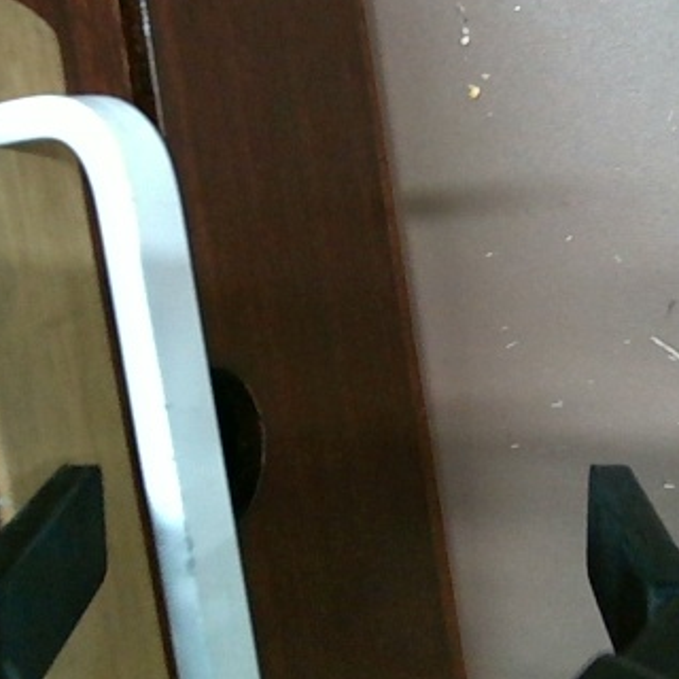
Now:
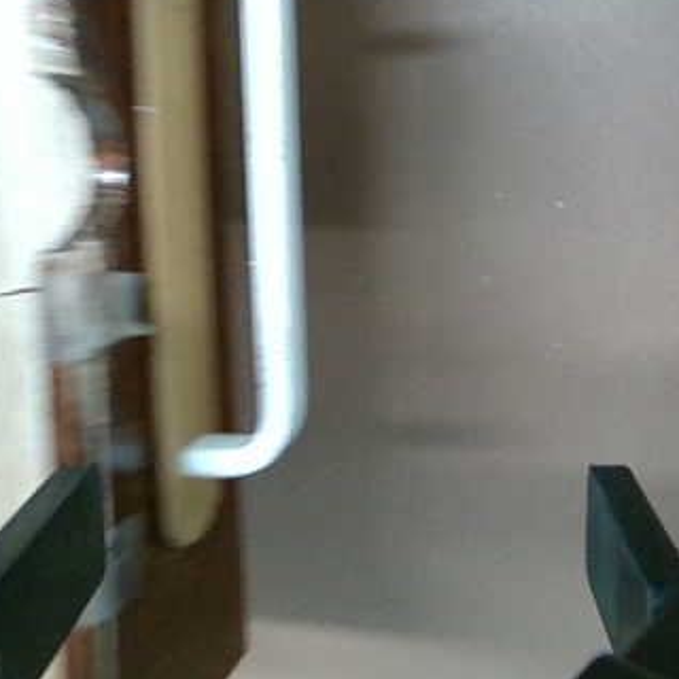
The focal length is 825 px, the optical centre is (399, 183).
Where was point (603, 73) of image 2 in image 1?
out of view
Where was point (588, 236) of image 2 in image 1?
out of view
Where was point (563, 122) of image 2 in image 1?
out of view
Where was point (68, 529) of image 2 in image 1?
on the gripper
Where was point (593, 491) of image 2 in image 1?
on the gripper
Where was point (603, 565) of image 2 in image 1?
on the gripper
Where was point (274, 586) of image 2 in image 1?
out of view
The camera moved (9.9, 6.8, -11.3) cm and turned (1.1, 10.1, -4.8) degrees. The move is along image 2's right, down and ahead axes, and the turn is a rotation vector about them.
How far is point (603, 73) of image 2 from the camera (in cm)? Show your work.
Match in image 1: out of view, so can't triangulate
Depth ≈ 32.6 cm
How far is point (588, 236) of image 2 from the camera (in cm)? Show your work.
Match in image 1: out of view, so can't triangulate
Depth ≈ 33.2 cm
